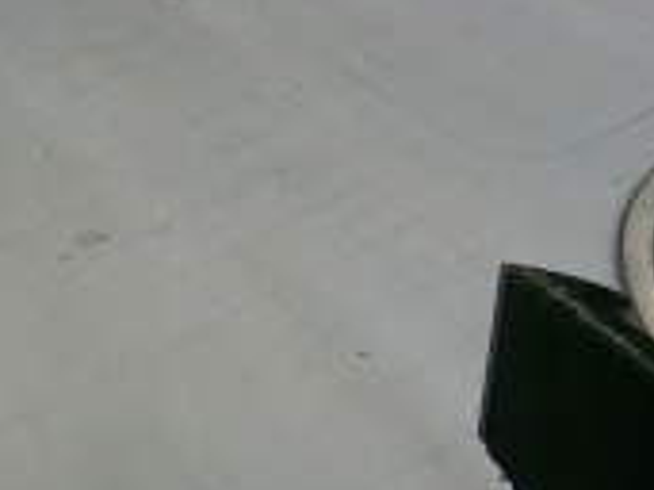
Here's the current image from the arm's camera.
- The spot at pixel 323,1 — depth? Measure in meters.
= 0.333
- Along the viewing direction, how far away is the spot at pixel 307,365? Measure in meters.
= 0.203
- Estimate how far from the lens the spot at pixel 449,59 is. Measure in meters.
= 0.305
